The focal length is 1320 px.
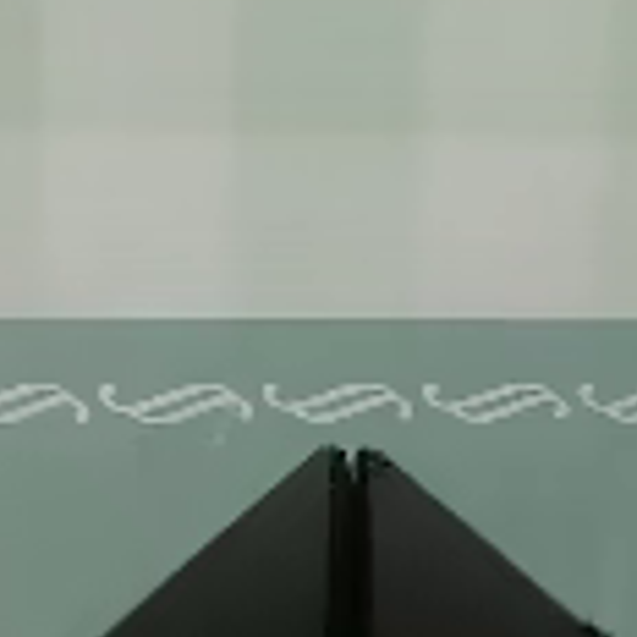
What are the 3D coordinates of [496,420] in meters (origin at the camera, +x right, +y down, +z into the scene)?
(0.040, 0.023, 0.298)

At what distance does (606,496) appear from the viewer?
0.993 ft

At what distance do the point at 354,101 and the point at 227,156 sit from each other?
3.0 cm

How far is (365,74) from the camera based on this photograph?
28.1cm

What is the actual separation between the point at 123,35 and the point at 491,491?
5.11 inches

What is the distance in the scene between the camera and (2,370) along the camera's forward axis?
0.958ft

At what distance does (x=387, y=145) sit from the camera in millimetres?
285

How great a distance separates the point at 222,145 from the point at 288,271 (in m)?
0.03

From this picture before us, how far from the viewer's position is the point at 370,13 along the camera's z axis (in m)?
0.28

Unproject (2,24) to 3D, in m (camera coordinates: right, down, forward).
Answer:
(-0.066, -0.061, 0.277)

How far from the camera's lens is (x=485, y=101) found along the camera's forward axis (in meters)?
0.28

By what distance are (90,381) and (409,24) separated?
4.10 inches

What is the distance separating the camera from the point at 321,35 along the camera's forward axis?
0.917ft

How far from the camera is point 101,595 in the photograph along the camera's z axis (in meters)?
0.30

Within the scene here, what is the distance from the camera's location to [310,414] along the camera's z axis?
0.30 metres

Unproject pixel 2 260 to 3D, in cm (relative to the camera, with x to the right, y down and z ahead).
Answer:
(-6.8, -1.2, 28.7)

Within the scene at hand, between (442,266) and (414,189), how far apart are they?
0.02 metres

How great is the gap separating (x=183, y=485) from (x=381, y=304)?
60 millimetres
